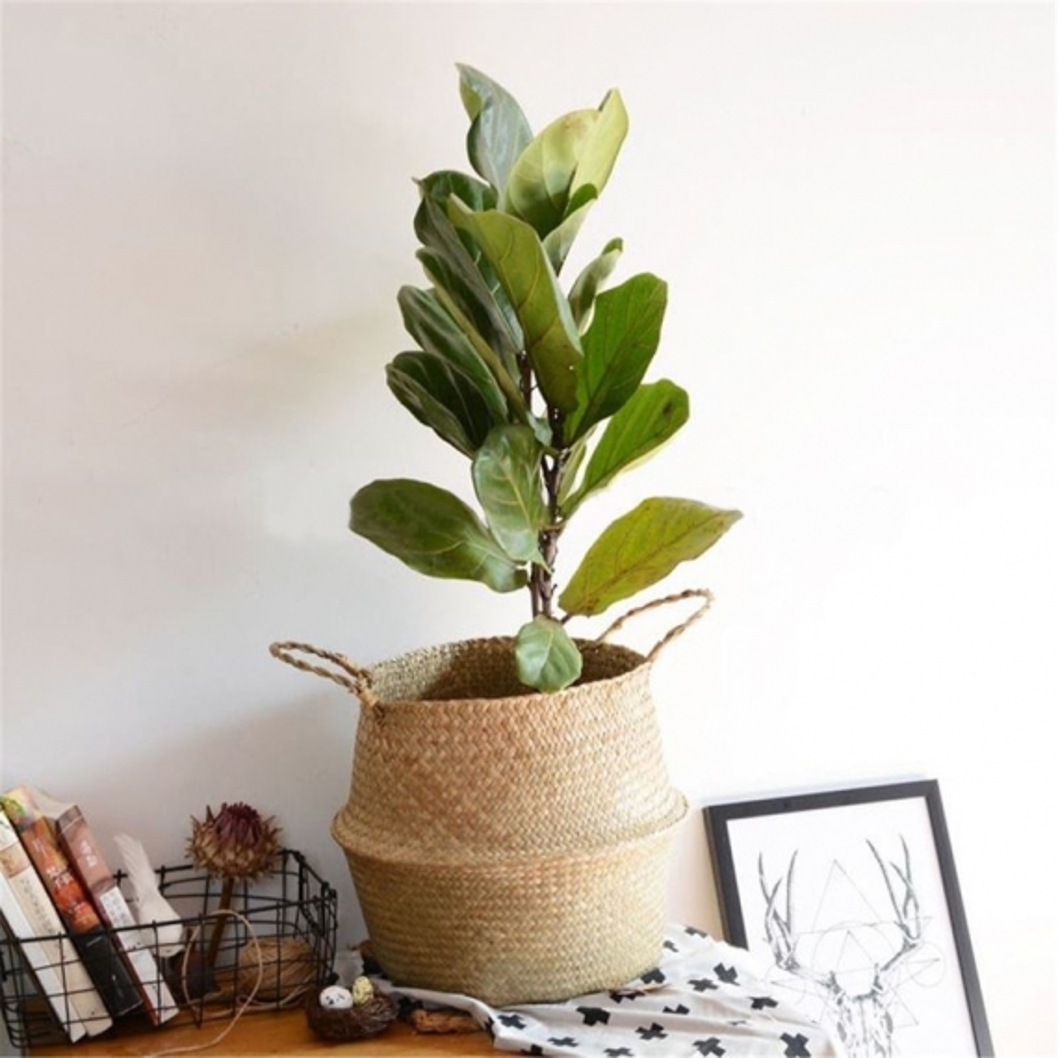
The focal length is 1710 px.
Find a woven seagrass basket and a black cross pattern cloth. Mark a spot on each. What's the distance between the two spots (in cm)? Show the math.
Woven seagrass basket: pixel (505, 817), depth ≈ 138.9 cm
Black cross pattern cloth: pixel (663, 1012), depth ≈ 139.0 cm
Gap in the image plane ≈ 20.4 cm
Depth gap = 139.0 - 138.9 = 0.1 cm
Total distance = sqrt(gap in the image plane^2 + depth gap^2) = sqrt(20.4^2 + 0.1^2) = 20.4 cm
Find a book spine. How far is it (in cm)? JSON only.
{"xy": [114, 912], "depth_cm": 145.9}
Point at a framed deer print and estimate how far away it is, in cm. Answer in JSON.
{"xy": [854, 914], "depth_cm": 169.8}
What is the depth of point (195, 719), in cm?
161.9
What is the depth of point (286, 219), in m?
1.632
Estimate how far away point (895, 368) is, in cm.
173.3
